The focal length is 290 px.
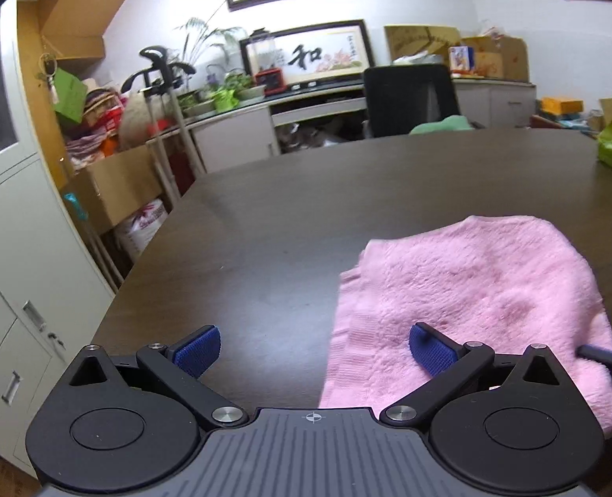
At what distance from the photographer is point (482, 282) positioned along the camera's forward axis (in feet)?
0.558

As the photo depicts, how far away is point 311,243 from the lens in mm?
275

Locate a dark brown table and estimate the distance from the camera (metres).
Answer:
[277,211], 0.349 metres

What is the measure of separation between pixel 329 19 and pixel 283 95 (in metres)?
0.789

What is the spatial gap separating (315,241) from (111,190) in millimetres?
1318

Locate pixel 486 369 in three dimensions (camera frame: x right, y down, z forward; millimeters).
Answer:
(58, 39, 77)

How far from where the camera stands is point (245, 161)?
4.930 feet

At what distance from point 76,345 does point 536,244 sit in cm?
119.1

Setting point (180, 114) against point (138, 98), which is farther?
point (138, 98)

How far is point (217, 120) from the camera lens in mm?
1377

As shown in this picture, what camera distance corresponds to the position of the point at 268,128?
1.419 m

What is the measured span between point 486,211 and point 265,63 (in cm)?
175.9

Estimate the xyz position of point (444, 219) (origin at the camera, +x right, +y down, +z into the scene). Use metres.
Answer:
(0.134, -0.029, 0.264)

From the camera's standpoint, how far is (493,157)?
1.251 ft

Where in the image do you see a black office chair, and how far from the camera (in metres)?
[411, 97], 1.178 metres

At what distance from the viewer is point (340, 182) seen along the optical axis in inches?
15.17

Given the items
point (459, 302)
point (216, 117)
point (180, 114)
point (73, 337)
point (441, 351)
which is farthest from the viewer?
point (216, 117)

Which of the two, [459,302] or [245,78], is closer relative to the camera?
[459,302]

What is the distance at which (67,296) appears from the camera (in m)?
0.779
